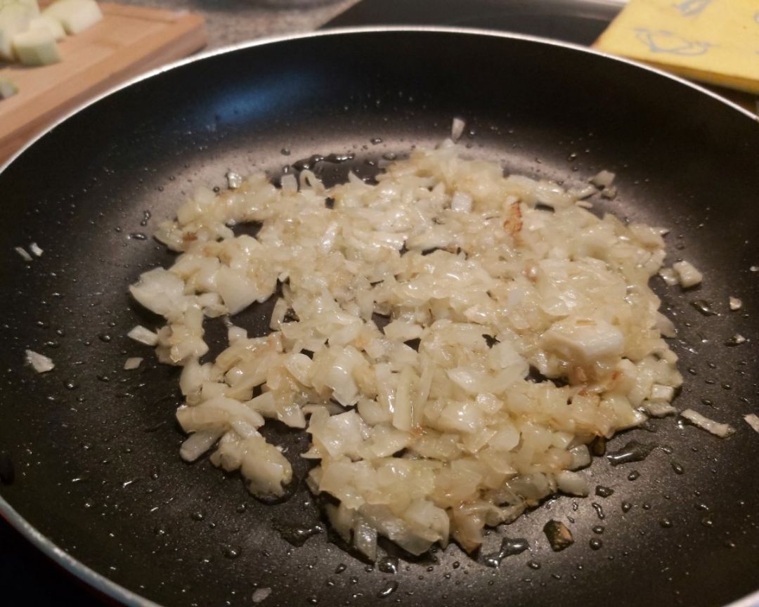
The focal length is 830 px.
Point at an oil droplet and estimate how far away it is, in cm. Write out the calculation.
Location: (631, 453)
Edge pixels: (608, 460), (655, 445)
Span in pixels = √((655 - 608)² + (460 - 445)²) = 49 px
Actual span ≈ 1.4 cm
Distance from the camera = focal length × actual span / span in pixels = 830 × 1.4 / 49 = 23.7 cm
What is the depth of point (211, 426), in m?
0.241
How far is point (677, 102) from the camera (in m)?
0.301
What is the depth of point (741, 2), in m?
0.345
